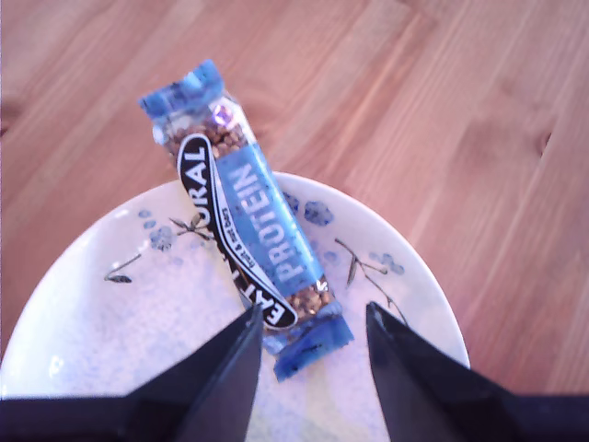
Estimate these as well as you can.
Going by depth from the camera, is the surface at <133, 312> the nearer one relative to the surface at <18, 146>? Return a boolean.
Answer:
True
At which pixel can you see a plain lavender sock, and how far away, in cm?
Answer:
I don't see a plain lavender sock.
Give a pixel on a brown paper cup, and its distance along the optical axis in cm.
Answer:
I don't see a brown paper cup.
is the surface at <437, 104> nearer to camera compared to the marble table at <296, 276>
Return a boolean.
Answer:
The camera can't see the marble table from here.
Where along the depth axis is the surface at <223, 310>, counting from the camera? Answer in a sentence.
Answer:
The image puts the surface at <223, 310> at a depth of 20.7 cm.
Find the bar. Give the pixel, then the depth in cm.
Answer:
<249, 231>, 17.9 cm
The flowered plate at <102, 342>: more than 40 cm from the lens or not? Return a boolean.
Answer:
False
